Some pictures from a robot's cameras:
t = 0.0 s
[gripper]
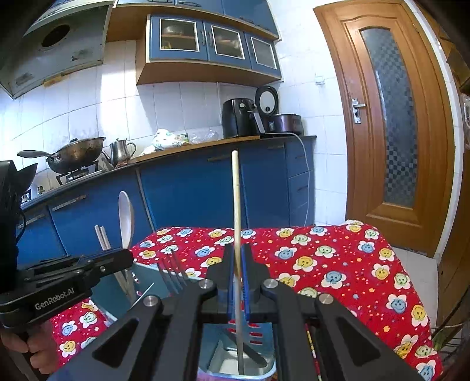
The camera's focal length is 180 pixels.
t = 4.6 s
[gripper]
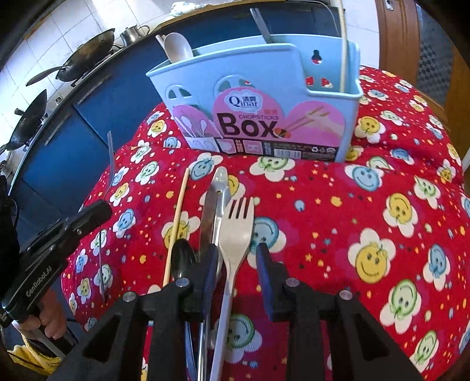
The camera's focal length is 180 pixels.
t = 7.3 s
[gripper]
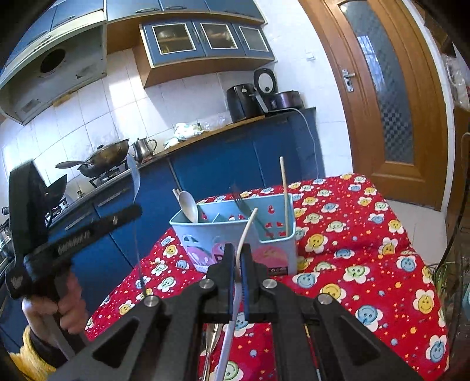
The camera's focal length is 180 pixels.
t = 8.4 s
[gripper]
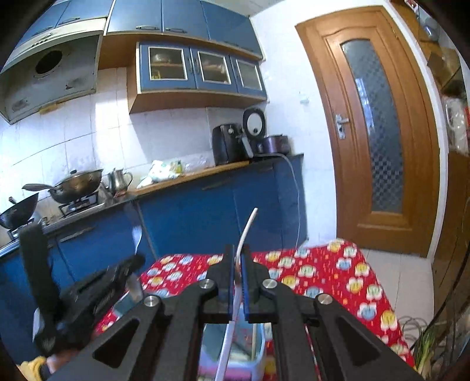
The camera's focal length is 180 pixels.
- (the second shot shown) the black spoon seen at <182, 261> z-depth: 4.9 inches
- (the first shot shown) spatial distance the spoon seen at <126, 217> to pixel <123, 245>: 1.2 inches
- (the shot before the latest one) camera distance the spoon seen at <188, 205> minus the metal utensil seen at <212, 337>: 5.1 inches
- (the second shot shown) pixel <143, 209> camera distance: 7.3 inches
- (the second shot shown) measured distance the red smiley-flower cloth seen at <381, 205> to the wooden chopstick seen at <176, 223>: 7.1 inches
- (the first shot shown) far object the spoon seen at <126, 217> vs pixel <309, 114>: pixel <309, 114>
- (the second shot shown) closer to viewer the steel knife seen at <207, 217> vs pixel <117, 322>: pixel <117, 322>
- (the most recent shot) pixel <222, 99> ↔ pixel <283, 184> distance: 31.2 inches
